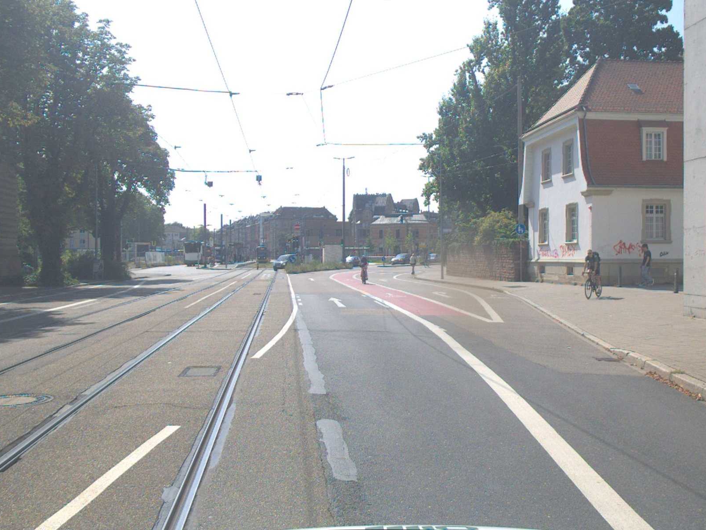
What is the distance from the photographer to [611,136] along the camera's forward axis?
33159 mm

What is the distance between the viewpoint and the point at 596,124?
109 ft

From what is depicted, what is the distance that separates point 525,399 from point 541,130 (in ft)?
106

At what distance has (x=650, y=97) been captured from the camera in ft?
113

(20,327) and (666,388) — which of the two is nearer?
(666,388)

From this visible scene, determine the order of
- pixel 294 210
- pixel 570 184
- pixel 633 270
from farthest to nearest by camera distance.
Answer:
pixel 294 210 > pixel 570 184 > pixel 633 270

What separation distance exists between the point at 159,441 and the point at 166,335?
309 inches

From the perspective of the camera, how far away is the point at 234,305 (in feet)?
68.9

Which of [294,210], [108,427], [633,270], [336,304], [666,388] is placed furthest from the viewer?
[294,210]

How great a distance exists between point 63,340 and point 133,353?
8.19 ft

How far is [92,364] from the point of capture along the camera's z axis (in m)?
10.0

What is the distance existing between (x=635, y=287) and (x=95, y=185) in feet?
117

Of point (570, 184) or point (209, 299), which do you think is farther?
point (570, 184)

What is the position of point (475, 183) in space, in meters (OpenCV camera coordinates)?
(9.23, -5.81, 53.22)

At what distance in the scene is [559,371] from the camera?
10129mm

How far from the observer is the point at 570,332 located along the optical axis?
615 inches

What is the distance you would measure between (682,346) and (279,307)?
11292 millimetres

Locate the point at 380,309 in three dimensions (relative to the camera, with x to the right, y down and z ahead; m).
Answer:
(0.78, 1.19, 20.09)

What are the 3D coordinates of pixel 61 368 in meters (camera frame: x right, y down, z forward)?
(-3.83, 1.30, 9.56)

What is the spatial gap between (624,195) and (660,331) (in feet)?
64.7

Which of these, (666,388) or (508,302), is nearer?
(666,388)

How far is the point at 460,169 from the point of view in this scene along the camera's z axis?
177 feet

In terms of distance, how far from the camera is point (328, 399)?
753 cm
